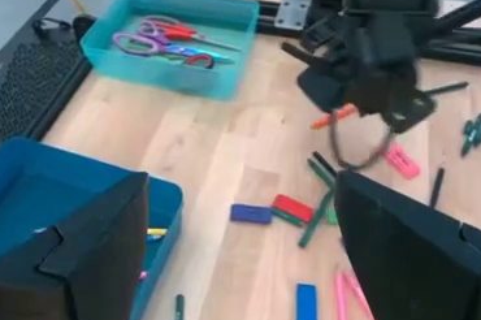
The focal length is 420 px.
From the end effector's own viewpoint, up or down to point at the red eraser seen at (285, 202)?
down
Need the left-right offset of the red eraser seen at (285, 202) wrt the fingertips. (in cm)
8.8 to the right
